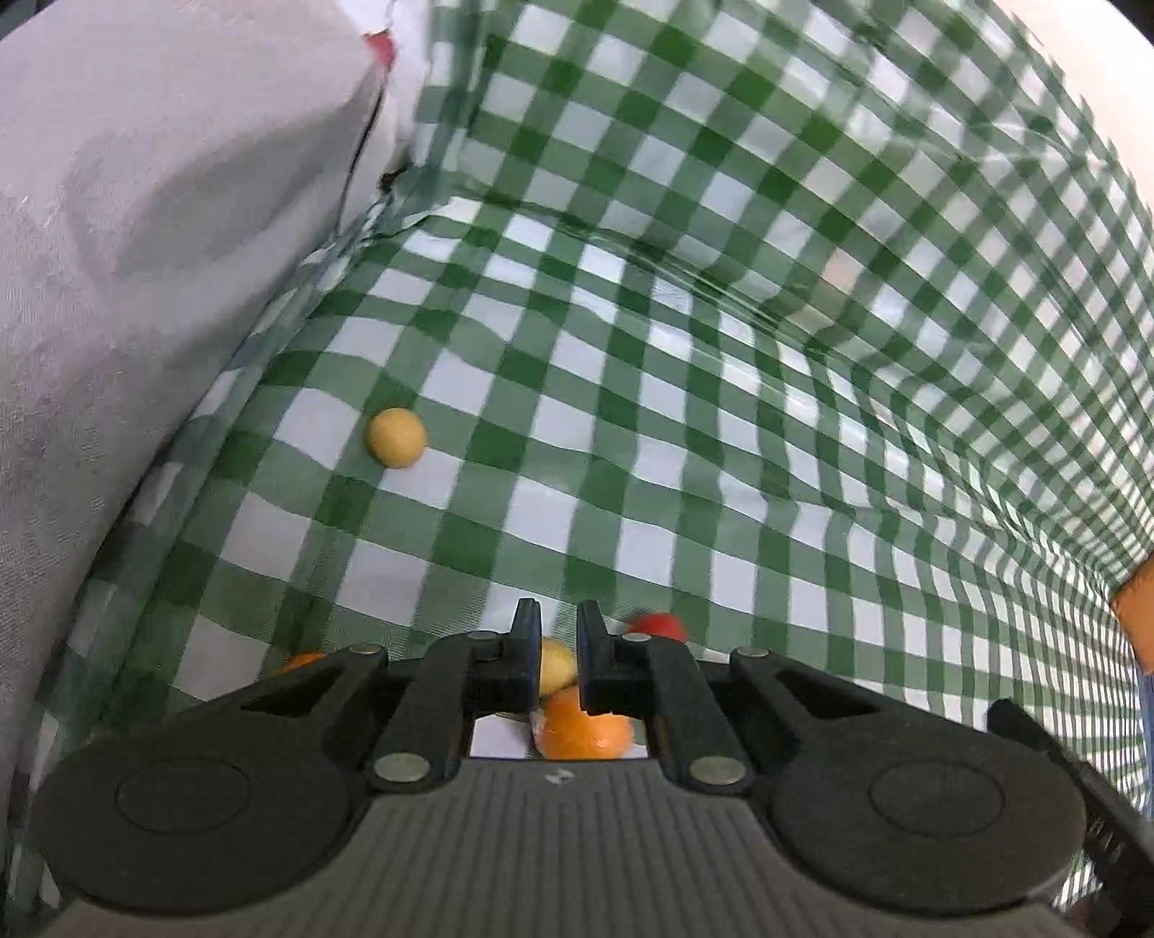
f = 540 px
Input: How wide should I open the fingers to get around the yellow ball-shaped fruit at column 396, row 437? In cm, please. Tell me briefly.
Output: Maybe 3.0 cm.
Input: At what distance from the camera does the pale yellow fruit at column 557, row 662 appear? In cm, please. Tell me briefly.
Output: Roughly 21.2 cm from the viewpoint.
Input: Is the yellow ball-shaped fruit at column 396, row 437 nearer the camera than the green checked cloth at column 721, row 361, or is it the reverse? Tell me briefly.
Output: That's the yellow ball-shaped fruit.
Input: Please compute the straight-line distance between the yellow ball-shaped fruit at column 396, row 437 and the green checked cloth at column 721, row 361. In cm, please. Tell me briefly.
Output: They're about 26.0 cm apart.
